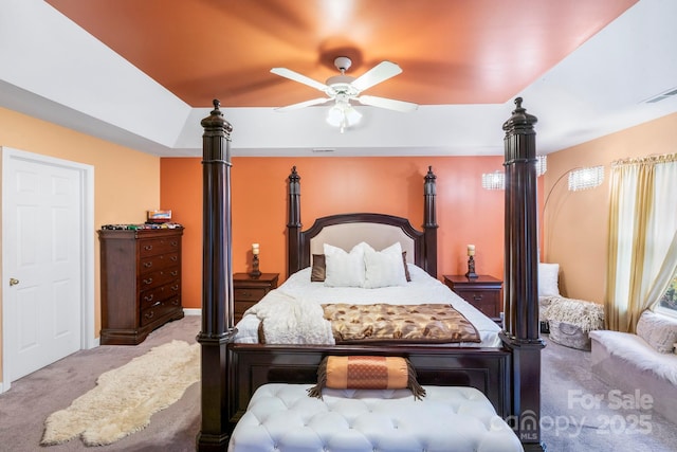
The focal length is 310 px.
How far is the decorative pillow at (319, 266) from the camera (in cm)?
384.6
